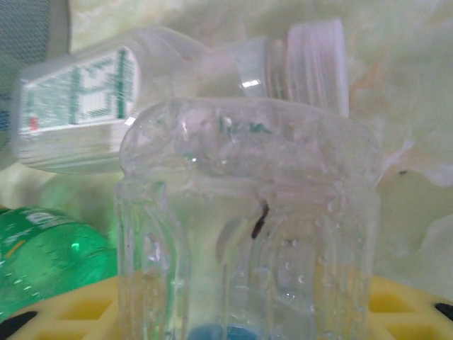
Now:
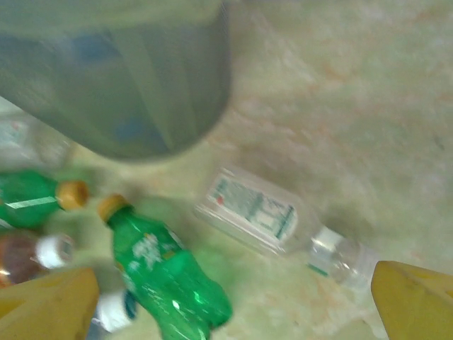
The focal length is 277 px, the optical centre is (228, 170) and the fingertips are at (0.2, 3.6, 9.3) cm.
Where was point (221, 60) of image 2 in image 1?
out of view
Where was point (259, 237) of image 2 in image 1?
[100, 140]
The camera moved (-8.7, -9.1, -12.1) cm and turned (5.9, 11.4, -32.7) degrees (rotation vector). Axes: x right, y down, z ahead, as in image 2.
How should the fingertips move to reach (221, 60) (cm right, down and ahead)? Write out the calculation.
Match in image 1: out of view, so can't triangulate
Depth by eye ≈ 26.6 cm
Right of the camera = (x − centre x) × depth ÷ focal length = (221 − 228) × 26.6 ÷ 277 = -0.7 cm
Down from the camera = (y − centre y) × depth ÷ focal length = (60 − 170) × 26.6 ÷ 277 = -10.6 cm
Offset = (right, down, depth) − fingertips = (-0.7, -10.6, 26.6) − (0.2, 3.6, 9.3) = (-0.9, -14.2, 17.3) cm
If I closed now, would that point be between the fingertips? no
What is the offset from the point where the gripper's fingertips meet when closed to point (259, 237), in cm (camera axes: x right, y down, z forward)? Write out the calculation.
Match in image 1: (100, 140)
Lens distortion: small
Without the rotation = (100, 140) rotated by (-5.9, -11.4, 32.7) degrees = (66, 79)
Disparity in x = 66 − 259 = -193 px
Pixels from centre = 66 − 228 = -162 px
Depth = (focal length × move right − pixels from centre × move ahead) ÷ disparity = (277 × (-8.7) − (-162) × (-12.1)) ÷ (-193) = (-2409.9 − 1960.2) ÷ (-193) = -4370.1 ÷ (-193) = 22.6 cm
Right of the camera = (x − centre x) × depth ÷ focal length = (259 − 228) × 22.6 ÷ 277 = 2.5 cm
Down from the camera = (y − centre y) × depth ÷ focal length = (237 − 170) × 22.6 ÷ 277 = 5.5 cm
Offset = (right, down, depth) − fingertips = (2.5, 5.5, 22.6) − (0.2, 3.6, 9.3) = (2.3, 1.9, 13.3) cm
If I closed now, would that point be between the fingertips? no
